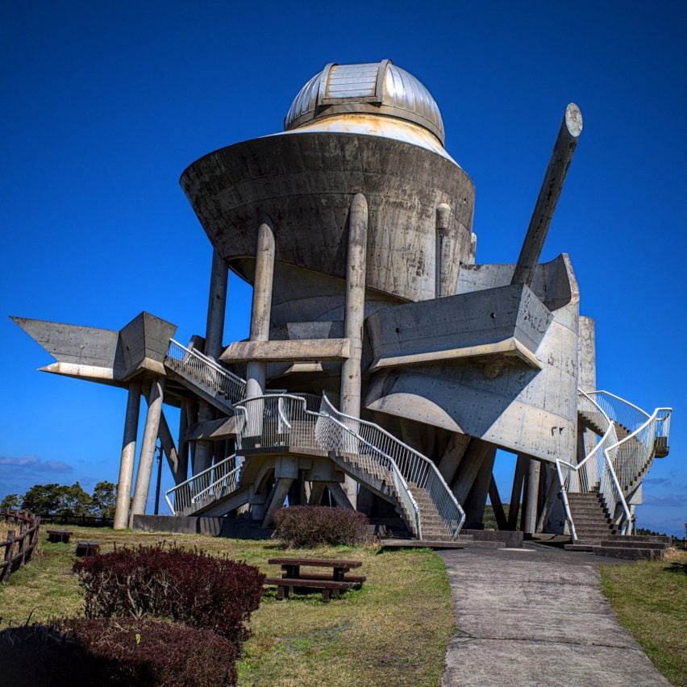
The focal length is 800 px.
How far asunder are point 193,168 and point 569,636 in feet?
76.8

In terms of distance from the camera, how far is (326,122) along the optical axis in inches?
1146

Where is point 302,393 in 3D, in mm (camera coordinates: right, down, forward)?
(-1308, 1619, 25578)

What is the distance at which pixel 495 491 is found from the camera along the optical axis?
3322 cm

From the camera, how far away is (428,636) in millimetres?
8328

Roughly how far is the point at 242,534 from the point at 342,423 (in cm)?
452

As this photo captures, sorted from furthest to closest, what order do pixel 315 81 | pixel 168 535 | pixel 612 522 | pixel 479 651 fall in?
pixel 315 81, pixel 168 535, pixel 612 522, pixel 479 651

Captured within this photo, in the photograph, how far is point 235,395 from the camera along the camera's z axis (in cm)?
2697

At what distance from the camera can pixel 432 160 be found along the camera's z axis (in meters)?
27.3

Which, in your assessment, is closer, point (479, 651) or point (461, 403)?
point (479, 651)

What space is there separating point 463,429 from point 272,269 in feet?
29.2

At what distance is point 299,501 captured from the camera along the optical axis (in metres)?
26.3

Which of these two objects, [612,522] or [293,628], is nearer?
[293,628]

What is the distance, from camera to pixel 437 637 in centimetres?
827

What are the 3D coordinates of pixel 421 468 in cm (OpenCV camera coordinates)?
(201, 321, 2052)

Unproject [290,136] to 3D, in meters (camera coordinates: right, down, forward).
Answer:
(-1.71, -6.71, 25.84)

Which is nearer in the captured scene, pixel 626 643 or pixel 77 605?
pixel 626 643

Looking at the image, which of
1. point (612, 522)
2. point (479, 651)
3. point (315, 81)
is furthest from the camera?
point (315, 81)

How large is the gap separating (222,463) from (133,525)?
3.46 metres

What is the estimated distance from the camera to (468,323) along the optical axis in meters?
22.8

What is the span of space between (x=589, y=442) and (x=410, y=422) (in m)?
7.64

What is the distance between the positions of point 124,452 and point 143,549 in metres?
20.9

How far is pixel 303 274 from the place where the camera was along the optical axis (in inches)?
1115
